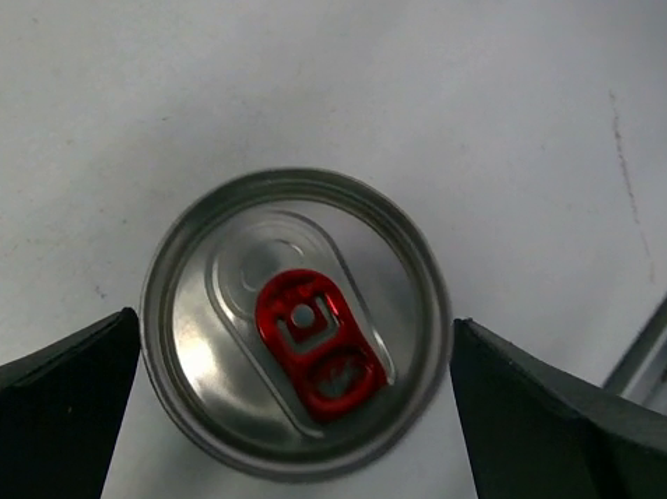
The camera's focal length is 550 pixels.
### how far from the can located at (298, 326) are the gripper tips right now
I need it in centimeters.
6.1 centimeters

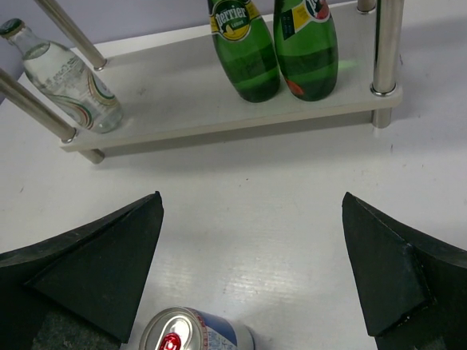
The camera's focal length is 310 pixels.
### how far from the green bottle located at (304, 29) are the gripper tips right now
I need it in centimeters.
22.1 centimeters

